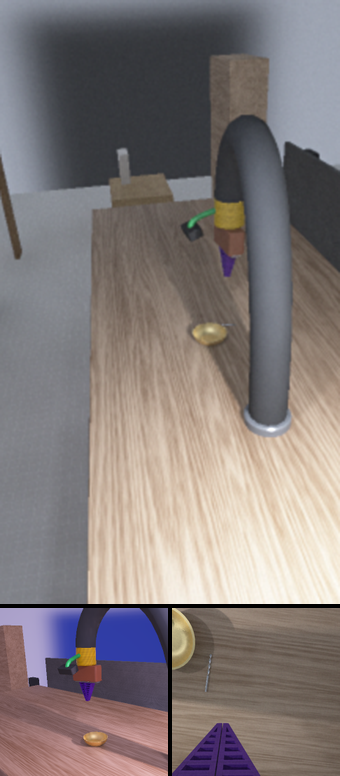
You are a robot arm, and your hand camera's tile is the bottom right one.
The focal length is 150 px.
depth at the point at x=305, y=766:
322 mm.
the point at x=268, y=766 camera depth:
313 mm.
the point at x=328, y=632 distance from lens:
234 mm.
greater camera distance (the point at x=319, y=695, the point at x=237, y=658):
The point at x=319, y=695.
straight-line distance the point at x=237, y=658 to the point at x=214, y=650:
37 mm.
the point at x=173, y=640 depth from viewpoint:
208 mm.
